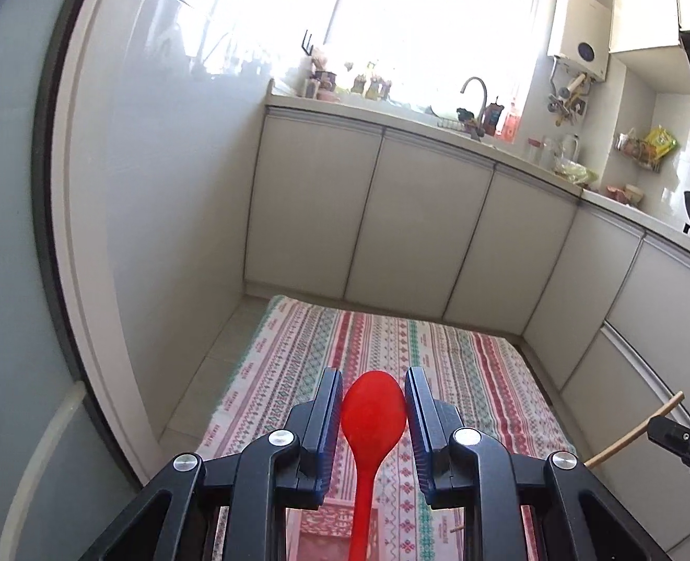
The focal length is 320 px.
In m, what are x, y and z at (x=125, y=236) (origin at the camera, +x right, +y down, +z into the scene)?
(-0.358, -0.074, 0.430)

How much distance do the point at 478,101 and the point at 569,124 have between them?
61.1cm

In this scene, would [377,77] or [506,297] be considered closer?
[506,297]

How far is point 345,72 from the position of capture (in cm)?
138.2

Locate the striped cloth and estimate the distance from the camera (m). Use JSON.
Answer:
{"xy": [446, 361], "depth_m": 0.620}

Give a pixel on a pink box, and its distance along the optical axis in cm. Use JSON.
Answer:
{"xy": [320, 549], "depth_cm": 25.6}

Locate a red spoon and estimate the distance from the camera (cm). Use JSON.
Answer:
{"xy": [370, 429], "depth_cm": 10.5}

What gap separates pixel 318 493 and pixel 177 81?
606 mm

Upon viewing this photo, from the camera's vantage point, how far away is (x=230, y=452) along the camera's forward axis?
0.35 metres

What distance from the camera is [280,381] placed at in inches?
19.35

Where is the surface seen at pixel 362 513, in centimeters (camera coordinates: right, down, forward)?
(0.4, 7.8, 8.7)

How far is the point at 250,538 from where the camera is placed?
4.6 centimetres

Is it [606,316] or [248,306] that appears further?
[248,306]

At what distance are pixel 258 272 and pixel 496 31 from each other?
176.2 centimetres

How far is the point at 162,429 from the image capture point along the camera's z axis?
0.64 meters

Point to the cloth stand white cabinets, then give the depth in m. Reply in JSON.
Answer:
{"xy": [416, 219], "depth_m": 1.083}

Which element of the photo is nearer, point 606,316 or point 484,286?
point 606,316

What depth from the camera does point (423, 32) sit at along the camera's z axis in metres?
1.30

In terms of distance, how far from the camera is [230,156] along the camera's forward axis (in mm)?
802

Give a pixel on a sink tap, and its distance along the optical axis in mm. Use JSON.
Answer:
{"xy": [484, 103], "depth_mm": 1221}

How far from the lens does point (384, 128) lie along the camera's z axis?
960 mm

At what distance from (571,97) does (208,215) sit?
5.815 ft
